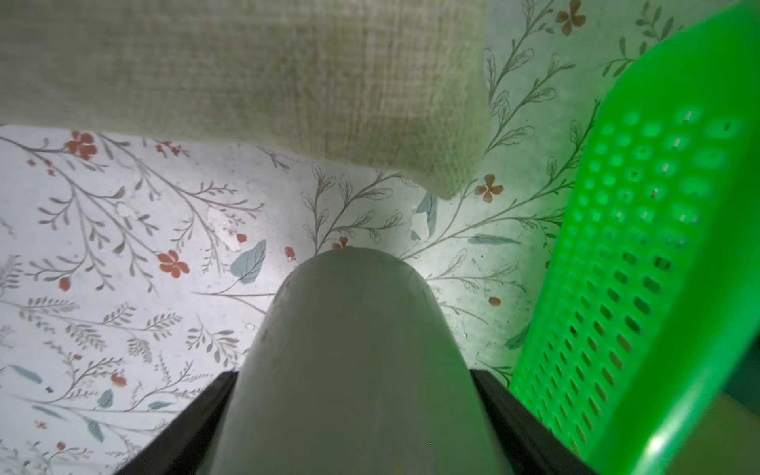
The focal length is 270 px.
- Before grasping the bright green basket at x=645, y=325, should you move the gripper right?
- yes
